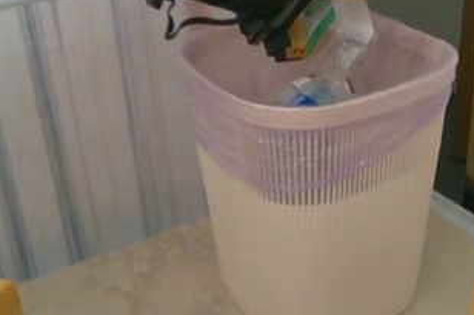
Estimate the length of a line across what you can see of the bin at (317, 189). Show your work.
Actual span ≈ 23.5 cm
Opposite edges: (206, 194), (433, 177)
Span in the image = sqrt((433 - 206)^2 + (194 - 177)^2) = 228 px
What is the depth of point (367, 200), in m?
0.56
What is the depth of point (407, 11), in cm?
278.1
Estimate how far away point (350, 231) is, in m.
0.57
